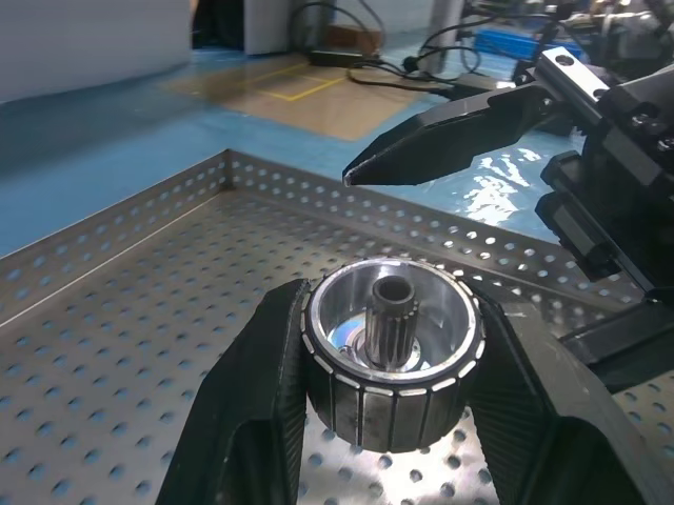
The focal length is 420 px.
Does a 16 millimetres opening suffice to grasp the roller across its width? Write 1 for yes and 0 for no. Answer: 0
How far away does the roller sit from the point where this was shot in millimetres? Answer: 83
